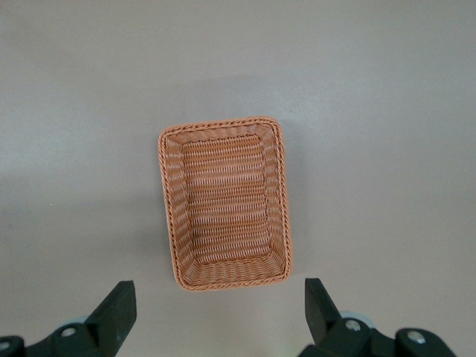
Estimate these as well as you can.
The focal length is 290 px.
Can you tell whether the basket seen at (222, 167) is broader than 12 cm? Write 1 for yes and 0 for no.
1
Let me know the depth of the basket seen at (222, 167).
~62.2 cm
